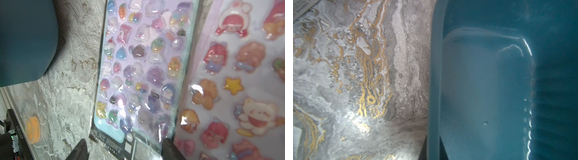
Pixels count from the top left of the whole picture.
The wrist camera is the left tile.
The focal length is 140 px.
how far is the lilac sheet at x=141, y=50 off the gripper centerline, left or right? Give it in inches.
right by 0.5 in
How far forward, along the gripper's axis, is the lilac sheet at x=141, y=50 from the tips of the jaws? Give it in inches.
2.0 in
For the hand to aim right at the lilac sheet at x=141, y=50, up or down according to its camera?
up
